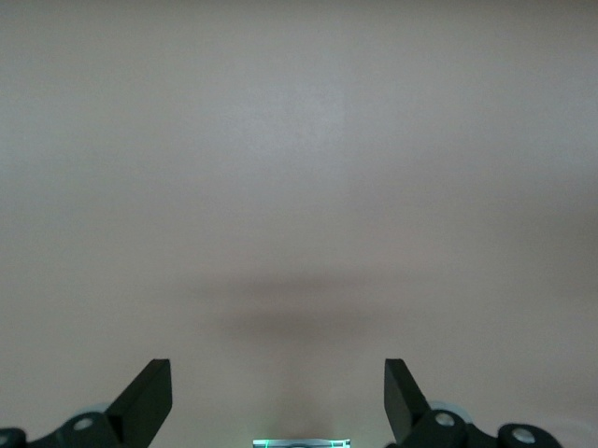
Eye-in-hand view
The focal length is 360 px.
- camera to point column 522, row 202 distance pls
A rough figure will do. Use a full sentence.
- Point column 522, row 202 is at a depth of 65 cm.
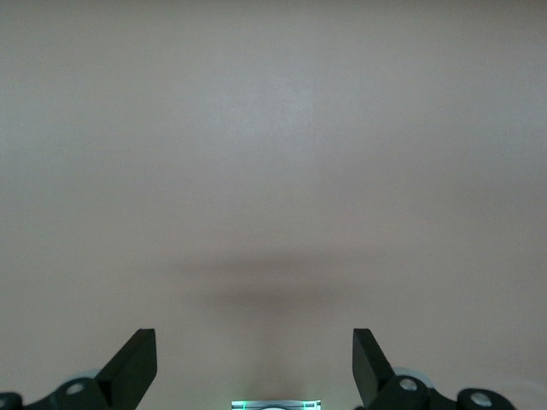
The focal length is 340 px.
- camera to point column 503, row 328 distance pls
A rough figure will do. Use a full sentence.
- Point column 503, row 328 is at a depth of 68 cm.
